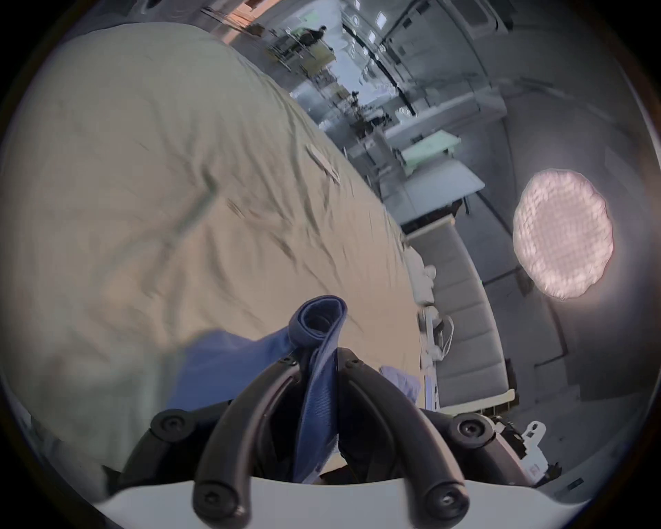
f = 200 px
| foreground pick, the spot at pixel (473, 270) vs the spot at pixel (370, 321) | spot at pixel (370, 321) |
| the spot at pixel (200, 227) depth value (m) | 0.202 |
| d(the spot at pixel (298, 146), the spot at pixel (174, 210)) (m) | 0.458 |
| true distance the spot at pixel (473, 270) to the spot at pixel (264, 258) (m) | 1.095 |
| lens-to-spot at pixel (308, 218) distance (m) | 0.410 |
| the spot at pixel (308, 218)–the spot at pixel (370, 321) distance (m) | 0.285 |
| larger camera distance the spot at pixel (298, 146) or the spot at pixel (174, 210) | spot at pixel (298, 146) |
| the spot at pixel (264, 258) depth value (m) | 0.271 |
